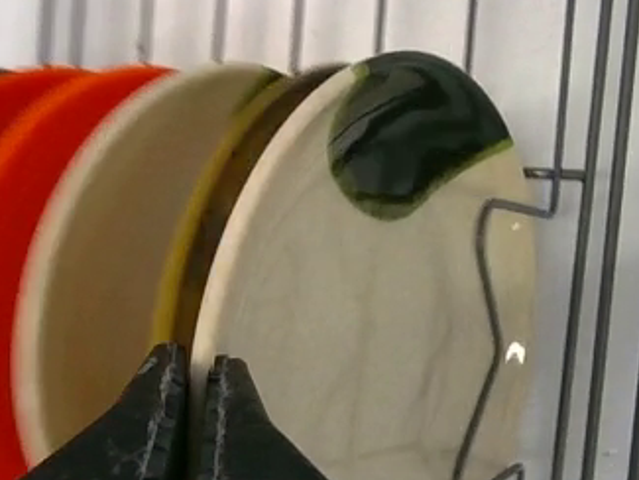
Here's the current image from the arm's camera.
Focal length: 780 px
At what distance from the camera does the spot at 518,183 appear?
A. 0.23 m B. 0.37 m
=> A
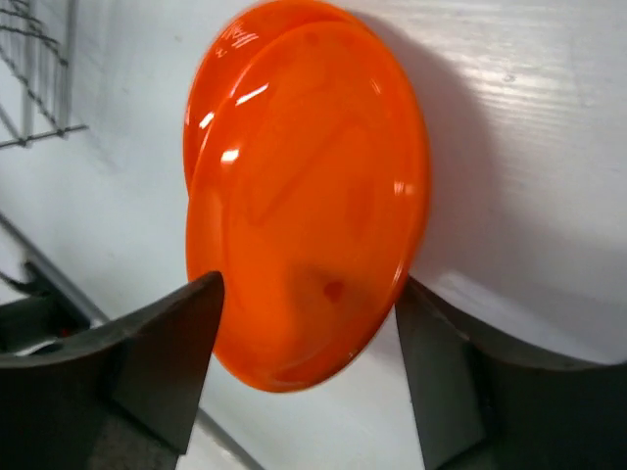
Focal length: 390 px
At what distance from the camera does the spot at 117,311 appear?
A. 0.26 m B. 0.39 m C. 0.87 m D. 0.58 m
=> B
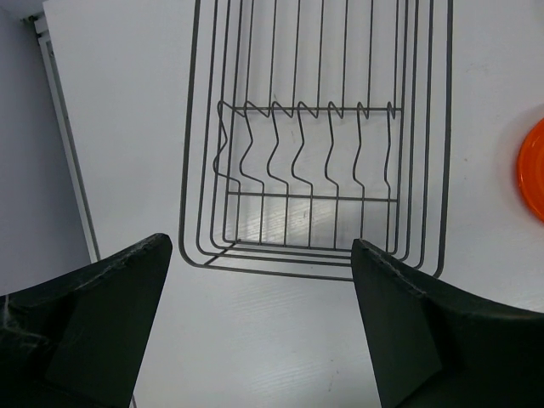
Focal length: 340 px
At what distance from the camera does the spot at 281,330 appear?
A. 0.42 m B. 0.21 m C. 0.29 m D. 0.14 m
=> A
